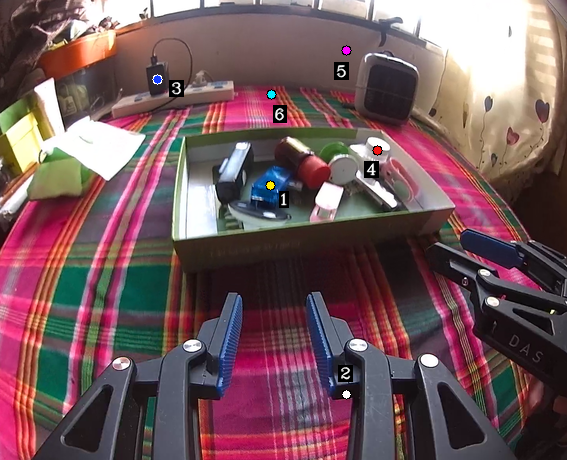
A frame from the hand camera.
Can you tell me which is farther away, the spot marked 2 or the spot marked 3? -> The spot marked 3.
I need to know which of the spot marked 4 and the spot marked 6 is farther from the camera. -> The spot marked 6.
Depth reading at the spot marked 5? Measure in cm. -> 46.8 centimetres.
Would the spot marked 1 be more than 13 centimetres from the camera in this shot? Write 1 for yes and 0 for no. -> 1
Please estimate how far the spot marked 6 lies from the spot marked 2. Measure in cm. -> 52.1 centimetres.
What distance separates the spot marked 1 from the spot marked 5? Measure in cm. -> 52.9 centimetres.
